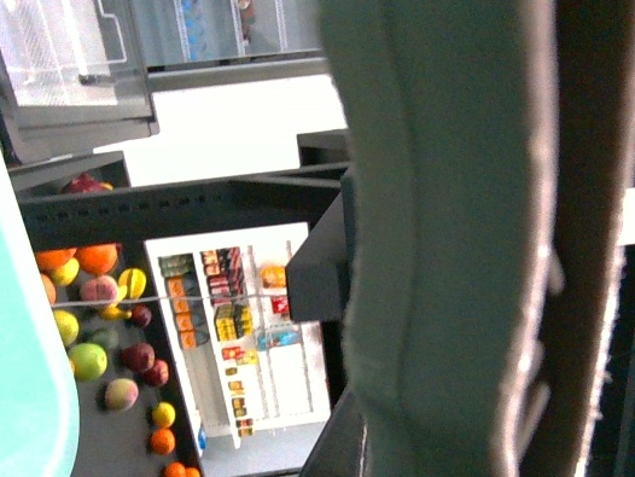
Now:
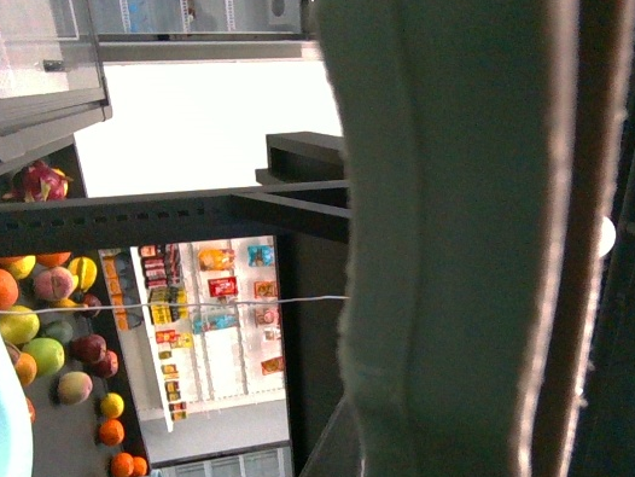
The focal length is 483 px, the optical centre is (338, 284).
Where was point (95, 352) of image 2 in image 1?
[143, 360]
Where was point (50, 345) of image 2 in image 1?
[91, 351]
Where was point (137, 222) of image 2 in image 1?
[141, 214]
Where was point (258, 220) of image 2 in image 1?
[260, 205]
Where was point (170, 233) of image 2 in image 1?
[176, 225]
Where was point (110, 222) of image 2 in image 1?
[115, 215]
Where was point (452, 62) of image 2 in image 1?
on the gripper
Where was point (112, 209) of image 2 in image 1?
[117, 201]
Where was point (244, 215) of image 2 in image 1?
[248, 202]
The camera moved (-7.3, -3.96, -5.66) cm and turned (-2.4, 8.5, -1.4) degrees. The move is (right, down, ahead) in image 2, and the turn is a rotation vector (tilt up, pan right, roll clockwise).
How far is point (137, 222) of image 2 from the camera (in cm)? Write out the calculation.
In image 1: (141, 214)
Lens distortion: small
With the camera's turn undone = (141, 214) rotated by (2.4, -8.5, 1.4) degrees = (52, 181)
Shift in x = 52 − 137 = -85 px
Pixels from centre = 52 − 338 = -286 px
Depth = (focal length × move right − pixels from centre × move ahead) / shift = (483 × (-7.3) − (-286) × (-5.66)) / (-85) = (-3525.9 − 1618.76) / (-85) = -5144.66 / (-85) = 60.5 cm
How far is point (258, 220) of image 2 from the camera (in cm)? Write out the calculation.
In image 1: (260, 205)
Lens distortion: small
With the camera's turn undone = (260, 205) rotated by (2.4, -8.5, 1.4) degrees = (185, 178)
Shift in x = 185 − 258 = -73 px
Pixels from centre = 185 − 338 = -153 px
Depth = (focal length × move right − pixels from centre × move ahead) / shift = (483 × (-7.3) − (-153) × (-5.66)) / (-73) = (-3525.9 − 865.98) / (-73) = -4391.88 / (-73) = 60.2 cm
